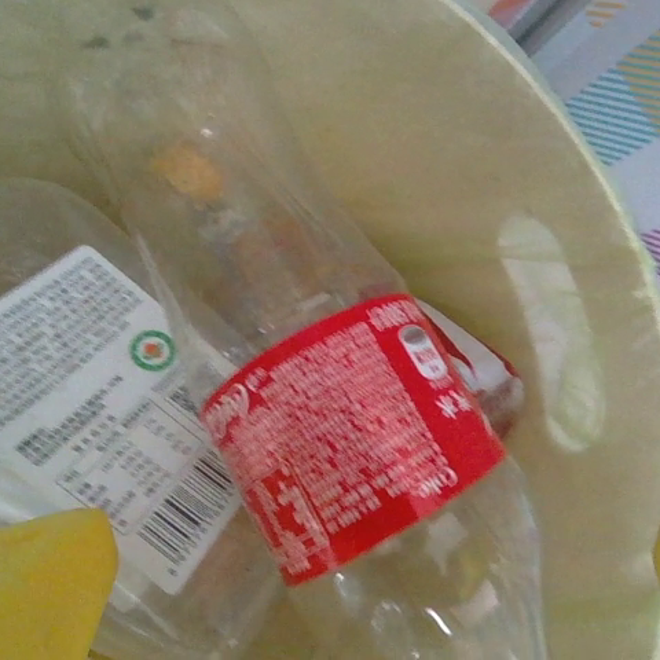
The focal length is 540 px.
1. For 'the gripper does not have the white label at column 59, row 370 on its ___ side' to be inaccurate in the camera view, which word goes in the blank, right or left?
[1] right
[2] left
2
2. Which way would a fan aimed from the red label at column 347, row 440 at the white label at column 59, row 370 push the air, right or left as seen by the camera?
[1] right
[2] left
2
